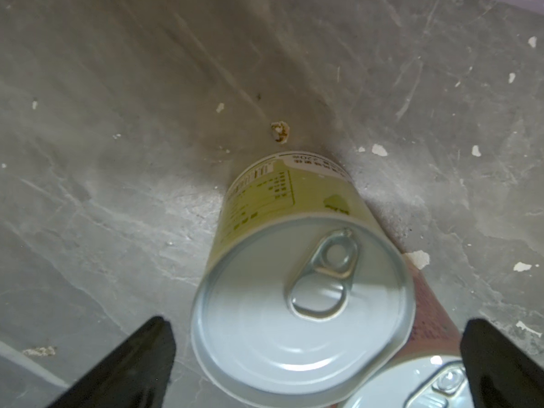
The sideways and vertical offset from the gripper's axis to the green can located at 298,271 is 0.2 inches to the left and 0.6 inches up.
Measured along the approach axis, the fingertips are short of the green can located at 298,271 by 0.4 inches.
